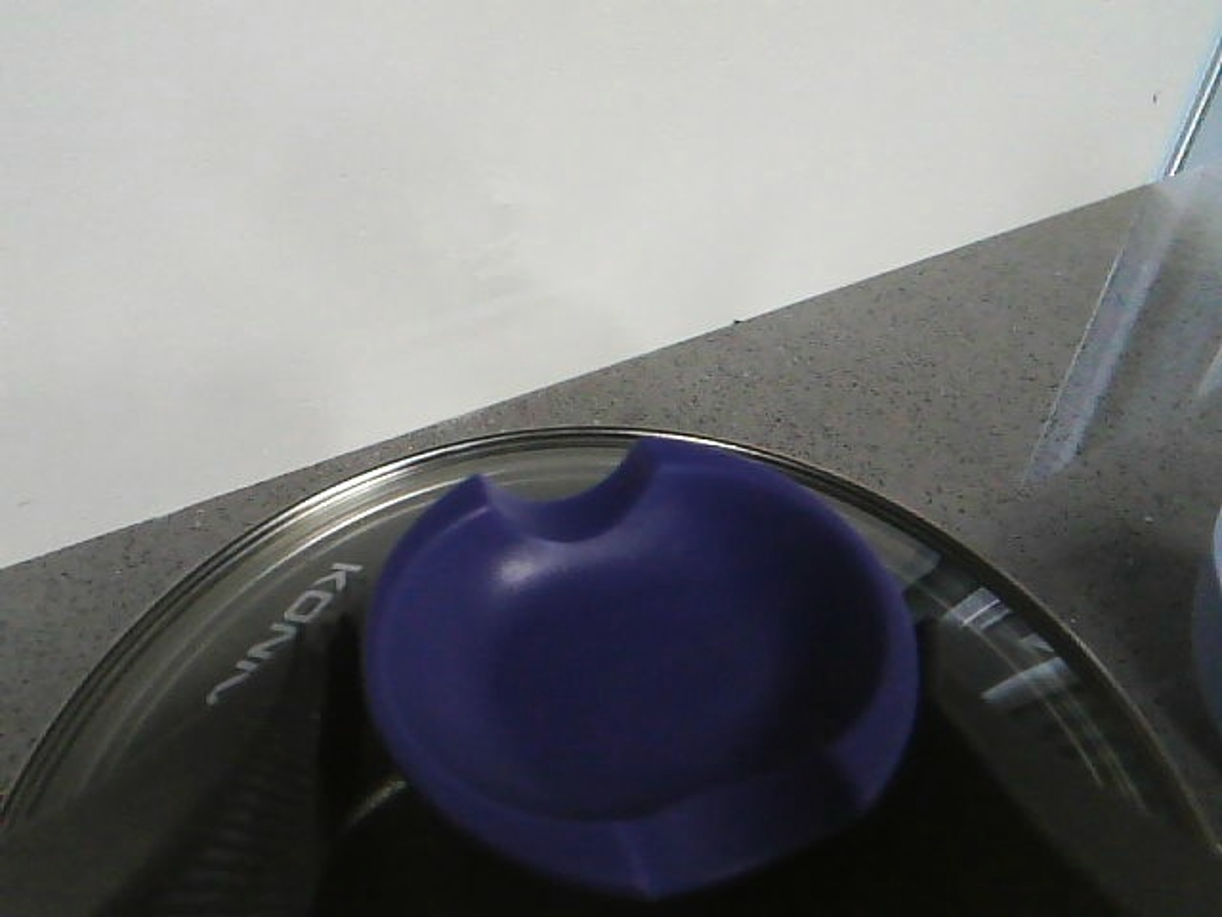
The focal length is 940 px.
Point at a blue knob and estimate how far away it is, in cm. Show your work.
Pixel: (642, 679)
Endpoints: (379, 729), (906, 611)
Apparent span = sqrt((906 - 379)^2 + (729 - 611)^2) = 540 px
Real span: about 6.0 cm
Depth = focal length * real span / apparent span = 940 * 6.0 / 540 = 10.4 cm
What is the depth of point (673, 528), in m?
0.125
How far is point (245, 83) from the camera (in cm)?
30.7
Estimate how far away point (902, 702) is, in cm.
10.0
